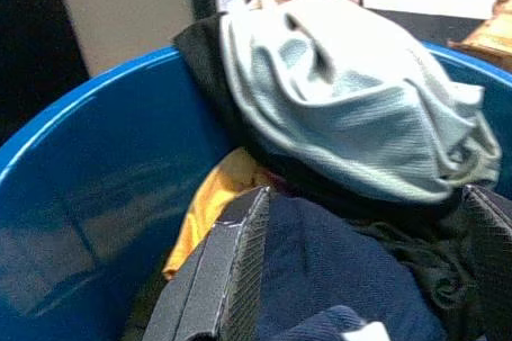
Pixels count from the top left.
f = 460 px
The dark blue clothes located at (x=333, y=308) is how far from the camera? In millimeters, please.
Estimated at 198 mm.
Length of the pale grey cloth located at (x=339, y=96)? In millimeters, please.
I make the pale grey cloth located at (x=339, y=96) about 197 mm.
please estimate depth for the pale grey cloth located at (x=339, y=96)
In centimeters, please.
The camera is 24.6 cm from the pale grey cloth located at (x=339, y=96).
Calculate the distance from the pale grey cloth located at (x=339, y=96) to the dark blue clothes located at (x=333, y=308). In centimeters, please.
That's roughly 10.8 cm.
